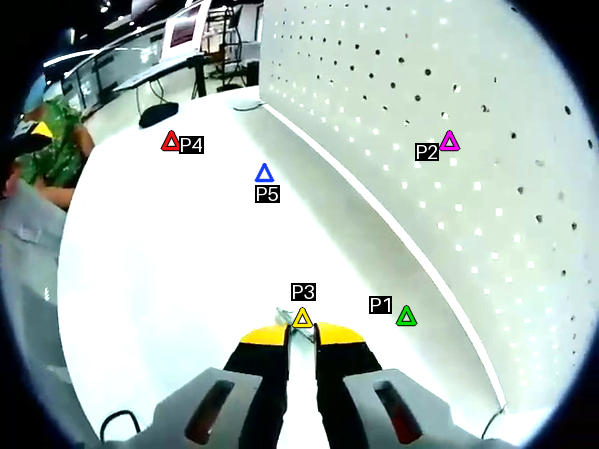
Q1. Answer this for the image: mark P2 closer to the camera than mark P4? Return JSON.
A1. {"result": true}

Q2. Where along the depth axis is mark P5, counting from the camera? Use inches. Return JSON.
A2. {"result_in": 8.6}

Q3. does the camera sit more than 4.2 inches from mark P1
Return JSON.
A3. {"result": true}

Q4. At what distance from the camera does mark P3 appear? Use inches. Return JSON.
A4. {"result_in": 5.4}

